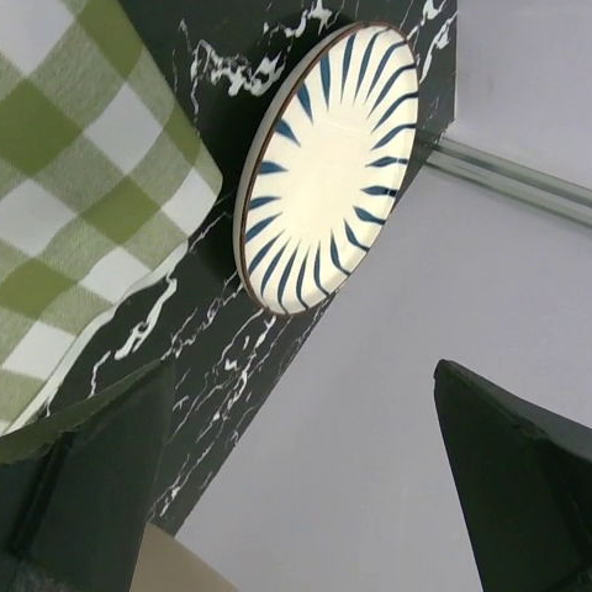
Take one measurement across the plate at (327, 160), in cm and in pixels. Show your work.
Real span ~ 19.1 cm
Edges: (270, 309), (382, 23)
Span in the image = sqrt((382 - 270)**2 + (309 - 23)**2) = 307 px
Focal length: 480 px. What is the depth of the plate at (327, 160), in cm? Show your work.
Distance = focal length * real span / span in the image = 480 * 19.1 / 307 = 29.9 cm
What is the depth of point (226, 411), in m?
0.394
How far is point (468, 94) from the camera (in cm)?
47.1
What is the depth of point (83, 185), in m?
0.178
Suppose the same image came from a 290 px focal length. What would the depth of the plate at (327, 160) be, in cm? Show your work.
Distance = focal length * real span / span in the image = 290 * 19.1 / 307 = 18.0 cm
